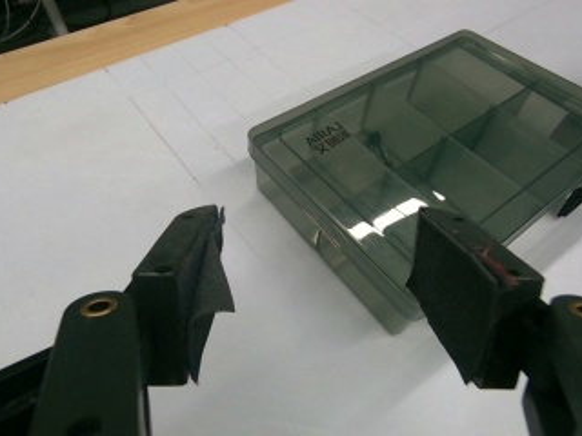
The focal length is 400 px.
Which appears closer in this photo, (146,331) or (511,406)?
(146,331)

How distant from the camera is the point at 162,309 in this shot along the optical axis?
7.3 centimetres

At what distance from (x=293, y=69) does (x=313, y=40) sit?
5.0 centimetres

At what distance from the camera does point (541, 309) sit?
0.071 meters

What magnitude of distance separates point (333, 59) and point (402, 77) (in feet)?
0.298

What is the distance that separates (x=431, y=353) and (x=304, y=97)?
0.209m

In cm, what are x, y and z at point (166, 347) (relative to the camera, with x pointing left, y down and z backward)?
(2.4, 2.5, -7.5)

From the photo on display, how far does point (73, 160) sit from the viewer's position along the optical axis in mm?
265

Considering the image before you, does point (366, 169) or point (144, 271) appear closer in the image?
point (144, 271)

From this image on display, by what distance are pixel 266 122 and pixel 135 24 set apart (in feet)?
0.880

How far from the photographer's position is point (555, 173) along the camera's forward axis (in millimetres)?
212

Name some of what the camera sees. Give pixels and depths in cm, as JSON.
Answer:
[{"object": "box", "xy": [446, 164], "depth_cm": 24.4}]

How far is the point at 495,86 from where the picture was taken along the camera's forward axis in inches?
10.69

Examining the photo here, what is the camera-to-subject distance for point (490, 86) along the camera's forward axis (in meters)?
0.273

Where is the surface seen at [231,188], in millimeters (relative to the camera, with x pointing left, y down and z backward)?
(39, -20, -259)

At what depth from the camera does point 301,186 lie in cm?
20.3

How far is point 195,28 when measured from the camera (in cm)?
40.0

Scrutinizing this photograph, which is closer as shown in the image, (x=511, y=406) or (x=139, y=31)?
(x=511, y=406)
